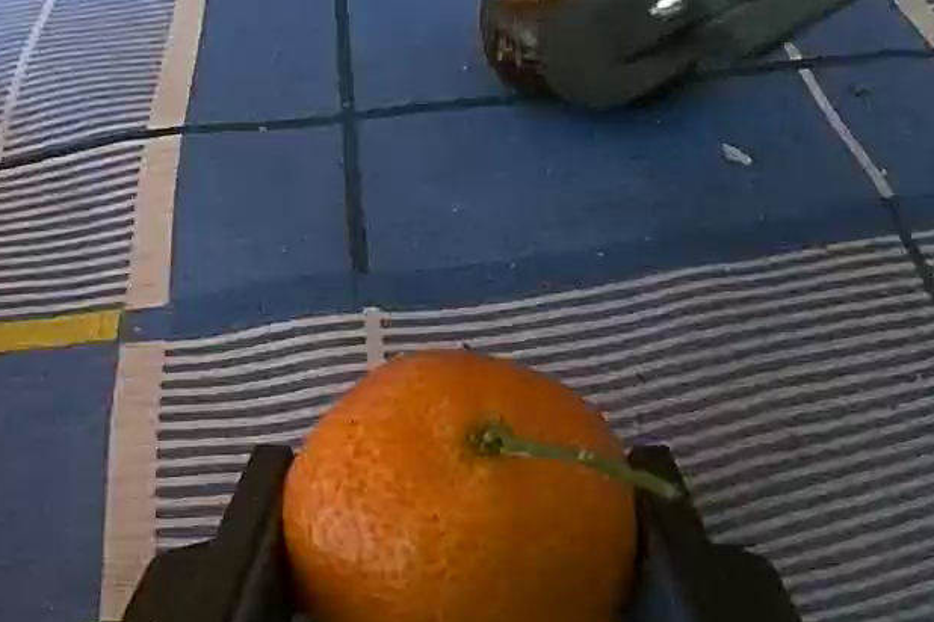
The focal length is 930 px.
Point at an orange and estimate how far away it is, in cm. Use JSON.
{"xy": [460, 572], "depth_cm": 8.8}
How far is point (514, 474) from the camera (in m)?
0.091
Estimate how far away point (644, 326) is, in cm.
14.4
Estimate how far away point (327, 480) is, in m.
0.095
